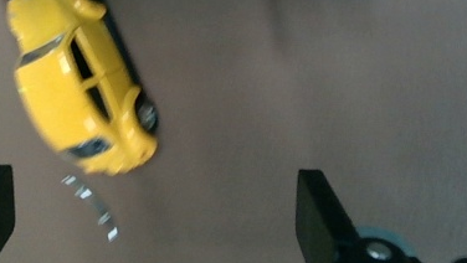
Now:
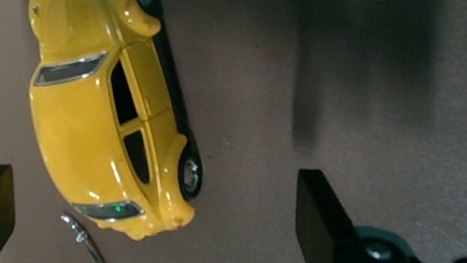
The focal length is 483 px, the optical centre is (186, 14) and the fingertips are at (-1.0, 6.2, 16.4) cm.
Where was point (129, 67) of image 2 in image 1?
[84, 40]
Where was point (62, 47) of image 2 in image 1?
[34, 36]
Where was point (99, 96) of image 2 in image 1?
[64, 63]
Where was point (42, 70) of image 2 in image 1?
[24, 56]
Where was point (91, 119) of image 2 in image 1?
[60, 81]
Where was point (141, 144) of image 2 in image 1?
[100, 94]
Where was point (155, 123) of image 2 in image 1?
[110, 79]
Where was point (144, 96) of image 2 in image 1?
[99, 59]
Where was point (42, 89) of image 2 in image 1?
[23, 69]
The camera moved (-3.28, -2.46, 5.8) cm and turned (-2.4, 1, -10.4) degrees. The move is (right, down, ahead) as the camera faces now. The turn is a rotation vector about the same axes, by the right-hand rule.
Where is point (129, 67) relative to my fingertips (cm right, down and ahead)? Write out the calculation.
In image 1: (84, 40)
Lens distortion: small
Corrected for the turn = (84, 40) rotated by (2.4, -1, 10.4) degrees = (74, 0)
Disparity in y = 0 − 67 = -67 px
Pixels from centre = 0 − 14 = -14 px
Depth = (focal length × move down − pixels from centre × move ahead) / disparity = (483 × (-2.46) − (-14) × 5.8) / (-67) = (-1188.18 − (-81.2)) / (-67) = -1106.98 / (-67) = 16.5 cm
Right of the camera = (x − centre x) × depth / focal length = (129 − 186) × 16.5 / 483 = -1.9 cm
Down from the camera = (y − centre y) × depth / focal length = (67 − 14) × 16.5 / 483 = 1.8 cm
Offset = (right, down, depth) − fingertips = (-1.9, 1.8, 16.5) − (-1.0, 6.2, 16.4) = (-0.9, -4.4, 0.1) cm
Would the fingertips close on that exact spot? no
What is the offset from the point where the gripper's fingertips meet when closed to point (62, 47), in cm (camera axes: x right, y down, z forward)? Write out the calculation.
In image 1: (34, 36)
Lens distortion: small
Corrected for the turn = (34, 36) rotated by (2.4, -1, 10.4) degrees = (25, -13)
Disparity in y = -13 − 47 = -60 px
Pixels from centre = -13 − 14 = -27 px
Depth = (focal length × move down − pixels from centre × move ahead) / disparity = (483 × (-2.46) − (-27) × 5.8) / (-60) = (-1188.18 − (-156.6)) / (-60) = -1031.58 / (-60) = 17.2 cm
Right of the camera = (x − centre x) × depth / focal length = (62 − 186) × 17.2 / 483 = -4.4 cm
Down from the camera = (y − centre y) × depth / focal length = (47 − 14) × 17.2 / 483 = 1.2 cm
Offset = (right, down, depth) − fingertips = (-4.4, 1.2, 17.2) − (-1.0, 6.2, 16.4) = (-3.4, -5.0, 0.8) cm
Would the fingertips close on that exact spot? no
